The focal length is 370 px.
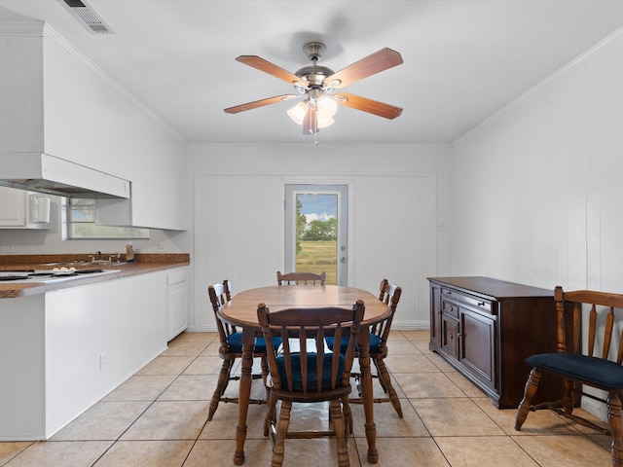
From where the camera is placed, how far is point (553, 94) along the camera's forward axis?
296cm

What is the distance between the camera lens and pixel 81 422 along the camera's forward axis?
8.13 feet

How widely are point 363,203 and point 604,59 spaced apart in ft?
9.52

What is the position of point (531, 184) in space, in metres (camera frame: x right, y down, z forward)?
(1.94, -0.43, 3.24)

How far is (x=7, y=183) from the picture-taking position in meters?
2.50

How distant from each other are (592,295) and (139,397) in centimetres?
331

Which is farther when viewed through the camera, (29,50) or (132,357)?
(132,357)

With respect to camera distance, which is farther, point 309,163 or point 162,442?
point 309,163

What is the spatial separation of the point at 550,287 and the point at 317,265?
276cm

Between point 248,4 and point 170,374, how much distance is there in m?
3.03

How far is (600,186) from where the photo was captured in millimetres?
2510

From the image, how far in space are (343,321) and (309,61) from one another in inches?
76.1

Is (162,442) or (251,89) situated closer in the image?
(162,442)

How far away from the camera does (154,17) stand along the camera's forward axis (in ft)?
7.11

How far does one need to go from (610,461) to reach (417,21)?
273 centimetres

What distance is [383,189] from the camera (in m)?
4.97

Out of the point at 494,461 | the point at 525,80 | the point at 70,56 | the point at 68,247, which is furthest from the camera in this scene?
the point at 68,247

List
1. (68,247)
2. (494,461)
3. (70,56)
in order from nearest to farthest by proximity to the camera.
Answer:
(494,461) < (70,56) < (68,247)

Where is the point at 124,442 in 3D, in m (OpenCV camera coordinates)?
(-1.15, 1.28, 2.26)

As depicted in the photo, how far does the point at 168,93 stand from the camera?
330cm

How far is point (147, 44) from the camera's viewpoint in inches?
97.1

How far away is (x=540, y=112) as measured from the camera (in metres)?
3.11

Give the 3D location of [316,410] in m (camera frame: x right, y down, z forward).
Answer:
(0.04, 1.28, 2.66)
